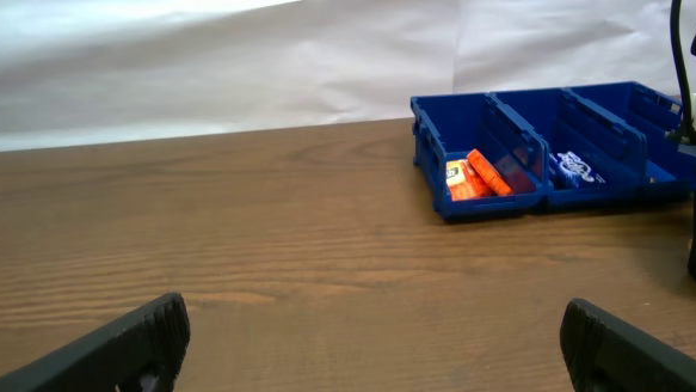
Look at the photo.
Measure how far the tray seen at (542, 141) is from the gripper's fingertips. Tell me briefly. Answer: Something like 31.9 cm.
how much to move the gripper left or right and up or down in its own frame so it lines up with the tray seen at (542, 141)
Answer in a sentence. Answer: Go 14.7 cm to the right and 5.7 cm down.
